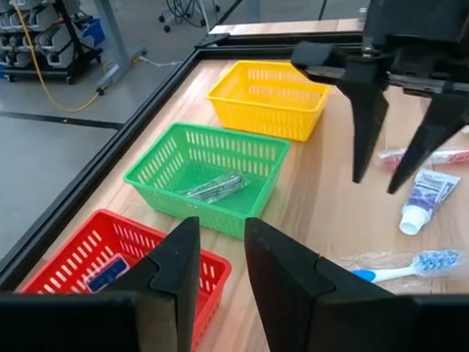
**Question:** Please estimate how far the red basket near 110,235 lies ahead of the gripper tips along its pointing axis.
**Answer:** 18.6 cm

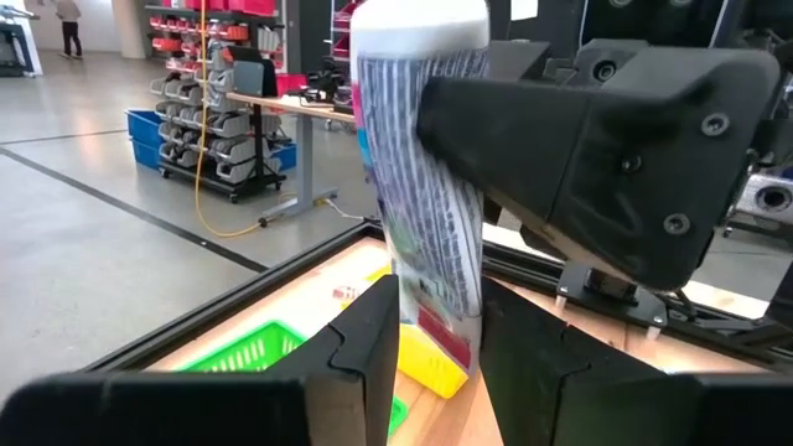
**Question:** Please estimate how far the green basket near 254,352 lies ahead of the gripper tips along its pointing axis.
**Answer:** 18.7 cm

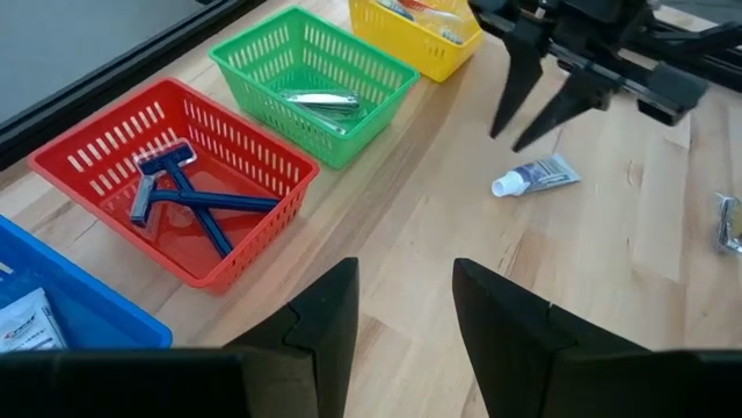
**Question:** Please estimate how far the green basket near 295,53 lies ahead of the gripper tips along its pointing axis.
**Answer:** 32.8 cm

